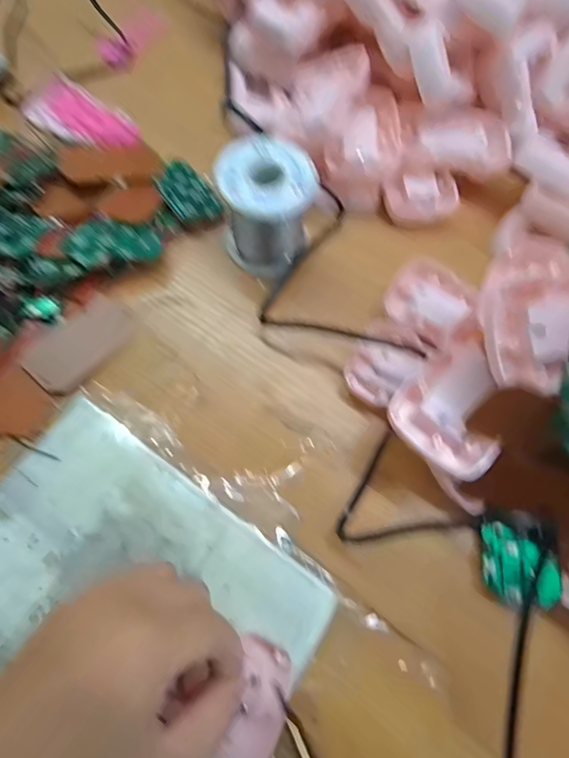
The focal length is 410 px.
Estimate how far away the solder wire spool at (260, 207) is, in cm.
28.2
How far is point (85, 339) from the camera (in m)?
0.27
